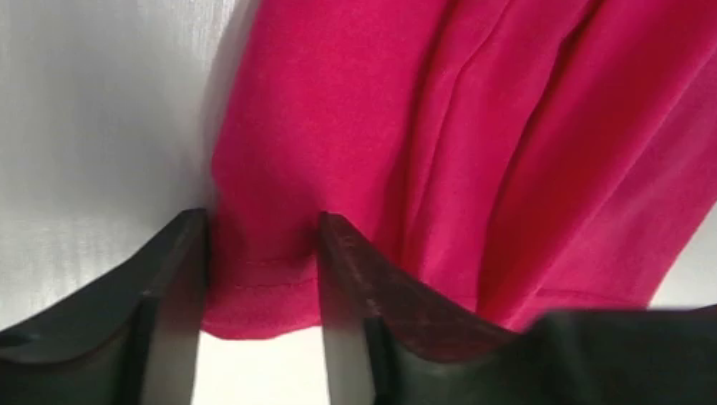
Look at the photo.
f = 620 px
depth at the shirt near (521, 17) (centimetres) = 15.2
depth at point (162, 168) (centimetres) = 13.4
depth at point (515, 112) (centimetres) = 17.1
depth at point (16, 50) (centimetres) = 10.5
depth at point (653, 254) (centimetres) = 24.4
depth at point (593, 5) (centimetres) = 16.4
